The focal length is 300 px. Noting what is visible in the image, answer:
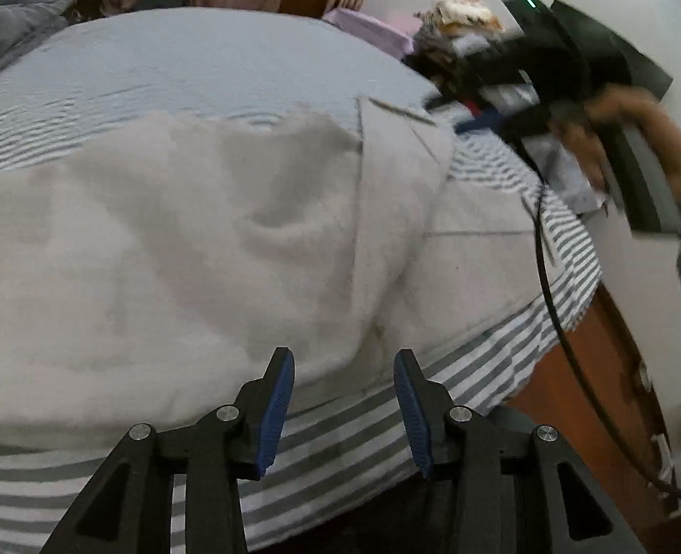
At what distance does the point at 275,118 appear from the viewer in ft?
0.960

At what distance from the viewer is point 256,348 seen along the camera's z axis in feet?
0.500

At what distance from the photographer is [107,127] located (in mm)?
202

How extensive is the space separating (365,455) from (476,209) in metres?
0.294

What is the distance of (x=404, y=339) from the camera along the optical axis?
19.2cm

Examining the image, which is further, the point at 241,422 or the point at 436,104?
the point at 436,104

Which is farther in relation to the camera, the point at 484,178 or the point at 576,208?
the point at 576,208

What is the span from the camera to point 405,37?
4.895 ft

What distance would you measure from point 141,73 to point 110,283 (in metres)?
0.361

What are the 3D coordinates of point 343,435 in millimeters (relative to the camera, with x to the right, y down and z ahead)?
(2, 88, 152)

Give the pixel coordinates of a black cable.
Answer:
[547, 295]

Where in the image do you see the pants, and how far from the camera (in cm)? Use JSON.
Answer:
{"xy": [169, 239], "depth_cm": 15.6}

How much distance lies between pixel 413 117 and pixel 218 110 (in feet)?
0.964

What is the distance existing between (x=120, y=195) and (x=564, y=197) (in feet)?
4.900

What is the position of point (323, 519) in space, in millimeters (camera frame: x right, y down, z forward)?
(-9, 129, 122)

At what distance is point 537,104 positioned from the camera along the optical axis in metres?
0.151

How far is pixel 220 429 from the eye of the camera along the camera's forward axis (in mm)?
68

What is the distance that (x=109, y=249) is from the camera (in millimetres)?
142

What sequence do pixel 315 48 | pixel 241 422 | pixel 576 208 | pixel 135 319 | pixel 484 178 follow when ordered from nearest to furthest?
pixel 241 422
pixel 135 319
pixel 484 178
pixel 315 48
pixel 576 208
